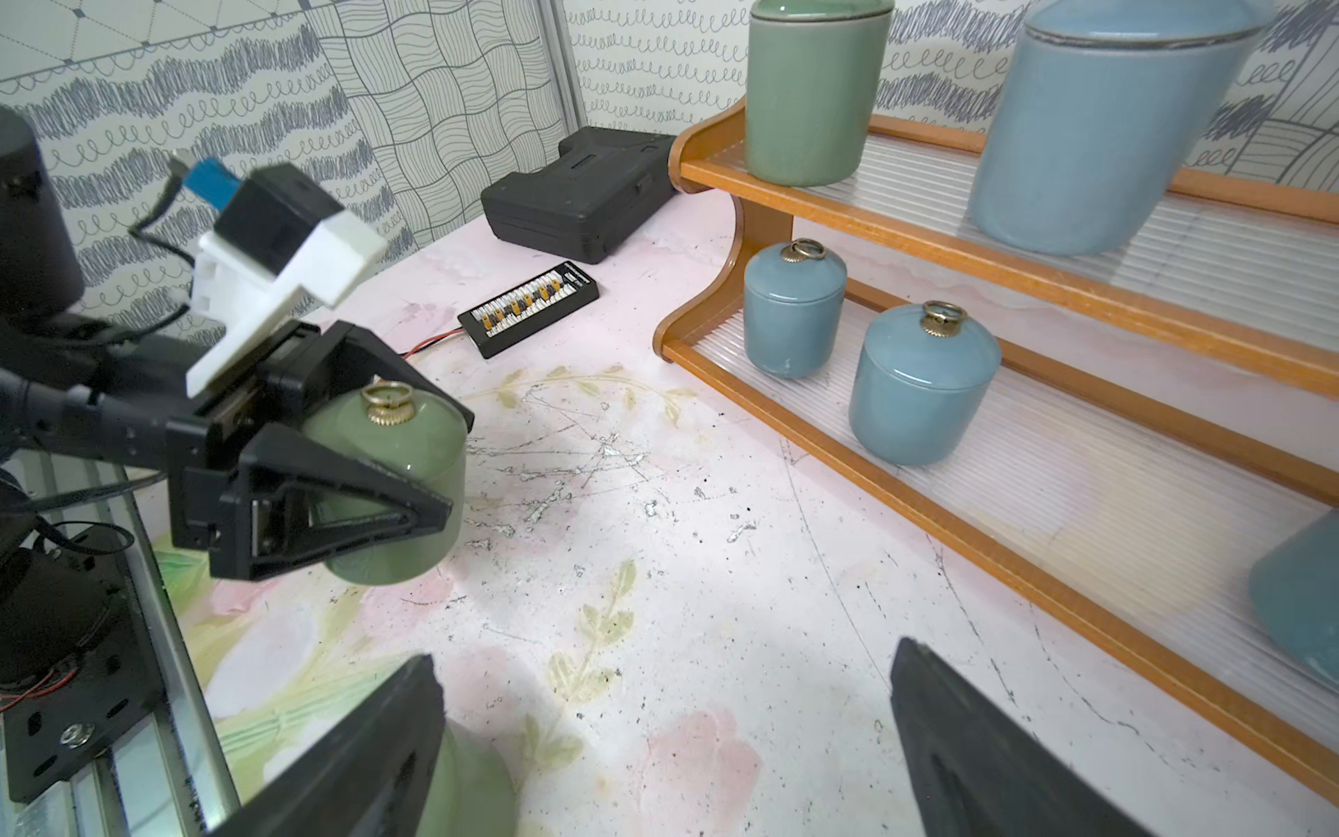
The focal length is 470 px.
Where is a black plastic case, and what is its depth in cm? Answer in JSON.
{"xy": [569, 210], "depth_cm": 53.9}
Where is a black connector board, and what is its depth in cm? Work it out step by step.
Position in the image: (541, 300)
Edges: (471, 338), (589, 276)
Span in the image = √((589 − 471)² + (338 − 276)²) = 133 px
Actual span ≈ 14.1 cm
Depth = focal length × actual span ÷ span in the image = 470 × 14.1 ÷ 133 = 49.8 cm
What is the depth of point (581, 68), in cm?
75.4
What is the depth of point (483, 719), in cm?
26.8
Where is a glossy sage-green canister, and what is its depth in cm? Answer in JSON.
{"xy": [816, 42], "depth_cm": 25.0}
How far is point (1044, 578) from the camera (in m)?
0.260
